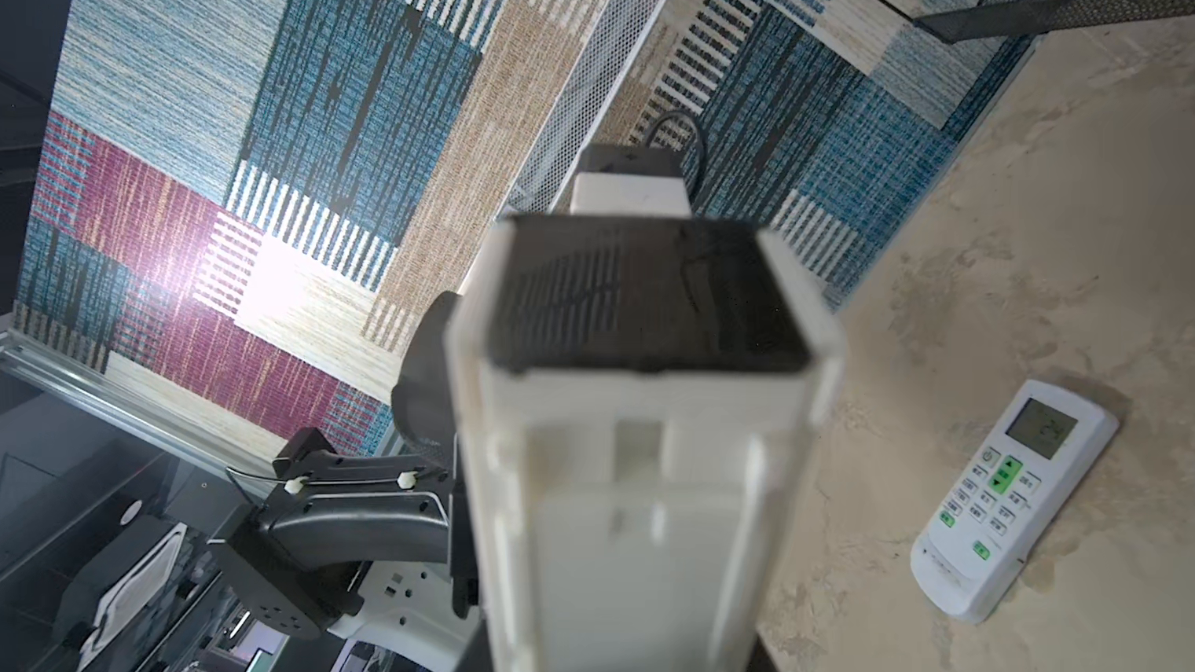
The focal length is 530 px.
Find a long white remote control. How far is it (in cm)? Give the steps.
Pixel: (1036, 454)
Edge pixels: (935, 603), (1076, 395)
Size in pixels = √((1076 − 935)² + (603 − 395)²) = 251 px
Actual size ≈ 14.7 cm
Depth = focal length × actual size / size in pixels = 530 × 14.7 / 251 = 31.0 cm
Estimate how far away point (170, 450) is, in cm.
81.0
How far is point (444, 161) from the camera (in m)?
0.659
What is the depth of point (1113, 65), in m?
0.431
